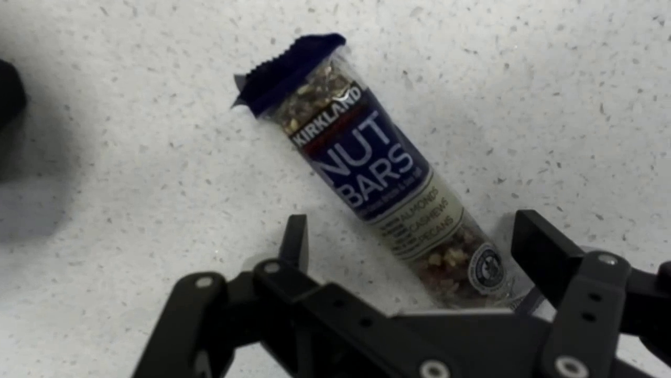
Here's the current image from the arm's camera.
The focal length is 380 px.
Range to the nut bar at (374, 174)? Report lengths in millimetres. Answer in JSON. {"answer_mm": 143}
Please compare pixel (448, 112) and pixel (577, 313) and say which is nearer to the camera. Answer in JSON. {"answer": "pixel (577, 313)"}
How much distance lies between the nut bar at (374, 174) and pixel (448, 112), point to point? Report lengths in millimetres. Answer in JSON. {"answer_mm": 39}
Between pixel (327, 72) and pixel (603, 219), what's closest to the camera? Answer in JSON. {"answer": "pixel (327, 72)"}
